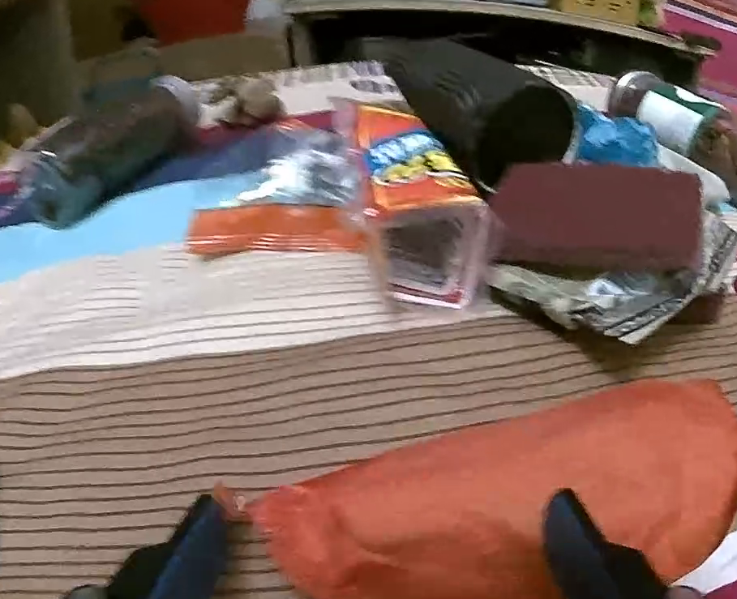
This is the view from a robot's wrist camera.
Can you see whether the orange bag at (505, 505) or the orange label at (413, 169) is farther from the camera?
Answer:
orange label
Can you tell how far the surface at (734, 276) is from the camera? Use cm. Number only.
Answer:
19.2
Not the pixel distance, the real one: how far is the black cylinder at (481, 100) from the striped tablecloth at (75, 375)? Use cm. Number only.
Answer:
18.8
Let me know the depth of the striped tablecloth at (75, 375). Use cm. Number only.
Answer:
16.0
